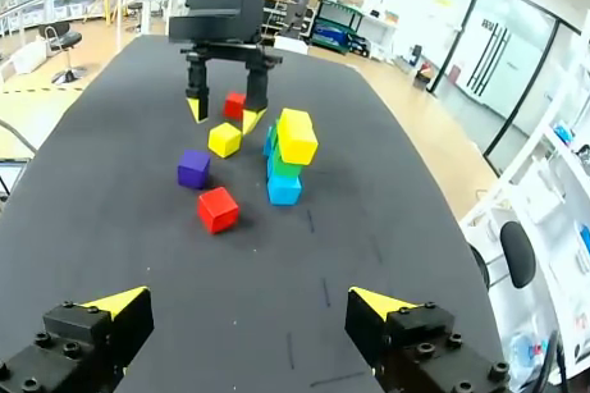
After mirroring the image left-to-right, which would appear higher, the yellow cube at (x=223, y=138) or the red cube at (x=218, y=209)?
The yellow cube.
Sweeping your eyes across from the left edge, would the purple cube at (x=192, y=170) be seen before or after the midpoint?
Before.
